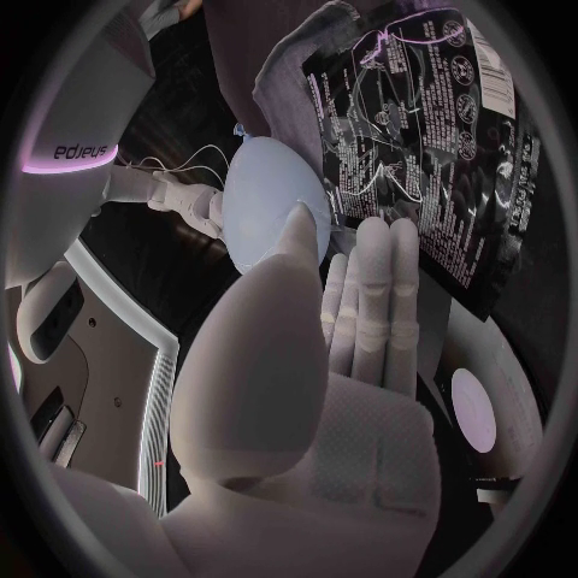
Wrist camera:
The camera sees the spot at pixel 186,252 at a depth of 1.199 m.
Measured from the camera, the spot at pixel 157,259 is 1.111 m away.
Seen from the camera, the spot at pixel 167,338 lies at a depth of 1.325 m.
The camera's distance to the spot at pixel 157,330 comes out to 1.240 m.
Given the spot at pixel 172,298 and the spot at pixel 157,216, the farther one from the lens is the spot at pixel 172,298.
Relative to the camera, the spot at pixel 189,193 sits at a depth of 0.411 m.
As the crow flies, the spot at pixel 157,259 to the spot at pixel 157,216 is 0.309 m.
